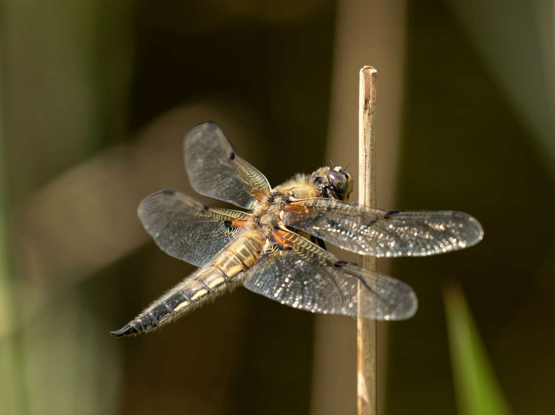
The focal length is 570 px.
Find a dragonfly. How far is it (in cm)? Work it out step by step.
Location: (286, 238)
Edges: (142, 221), (475, 243)
Apparent size = √((475 - 142)² + (243 - 221)²) = 334 px
Physical size ≈ 5.6 cm
Depth = focal length × physical size / apparent size = 570 × 5.6 / 334 = 9.6 cm
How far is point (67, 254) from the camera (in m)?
0.131
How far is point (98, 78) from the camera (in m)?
0.125
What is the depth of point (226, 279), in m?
0.096
